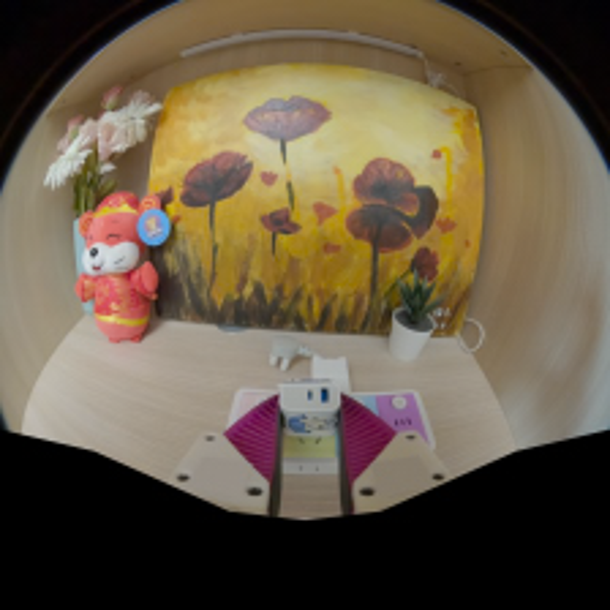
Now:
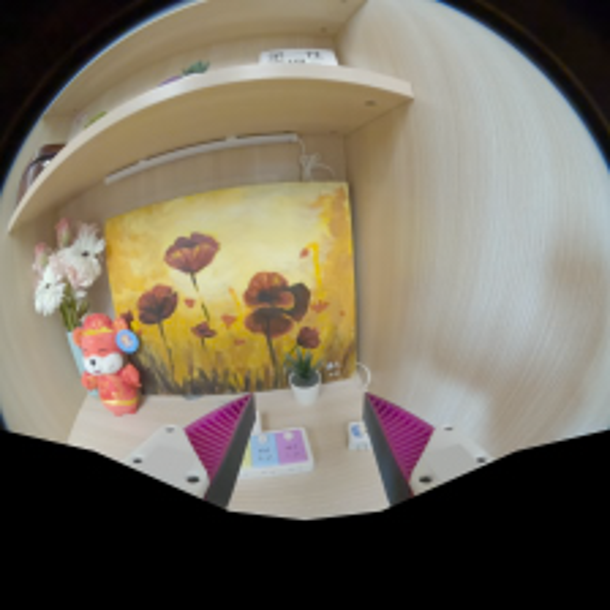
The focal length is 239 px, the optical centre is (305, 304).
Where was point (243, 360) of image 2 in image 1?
[329, 279]
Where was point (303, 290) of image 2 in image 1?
[431, 196]
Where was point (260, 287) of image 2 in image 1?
[378, 176]
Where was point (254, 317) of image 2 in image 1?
[362, 215]
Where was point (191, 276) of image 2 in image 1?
[281, 144]
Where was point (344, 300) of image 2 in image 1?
[471, 228]
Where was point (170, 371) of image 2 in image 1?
[207, 282]
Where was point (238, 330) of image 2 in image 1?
[333, 230]
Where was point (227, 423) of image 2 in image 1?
on the gripper
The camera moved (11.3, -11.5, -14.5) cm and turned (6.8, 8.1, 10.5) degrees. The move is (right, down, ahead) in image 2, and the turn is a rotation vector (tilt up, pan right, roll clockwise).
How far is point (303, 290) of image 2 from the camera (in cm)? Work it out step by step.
Match in image 1: (431, 196)
Lens distortion: too large to triangulate
Estimated depth ≈ 46.1 cm
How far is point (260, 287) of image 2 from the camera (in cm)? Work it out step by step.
Match in image 1: (378, 176)
Lens distortion: too large to triangulate
Estimated depth ≈ 44.7 cm
